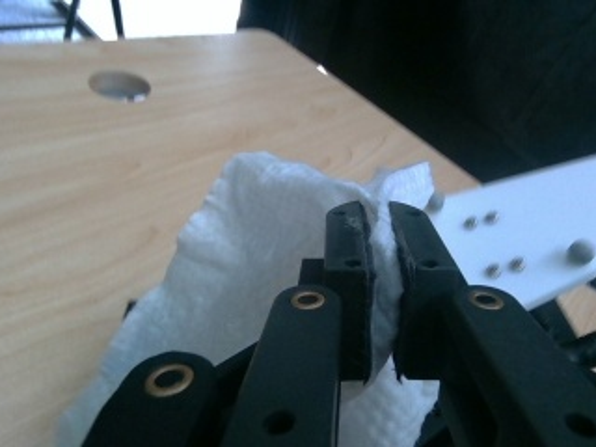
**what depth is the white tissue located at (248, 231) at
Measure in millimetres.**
I'd estimate 146 mm.

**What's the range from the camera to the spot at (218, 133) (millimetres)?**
The spot at (218, 133) sits about 367 mm away.

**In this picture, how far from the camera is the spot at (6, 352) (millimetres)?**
Approximately 202 mm.

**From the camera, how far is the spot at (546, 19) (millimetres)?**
That's 983 mm.

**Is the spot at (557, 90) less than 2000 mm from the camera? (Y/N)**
Y

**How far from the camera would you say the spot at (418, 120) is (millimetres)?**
It's about 1352 mm away.

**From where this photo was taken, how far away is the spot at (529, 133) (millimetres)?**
1098 mm or so.

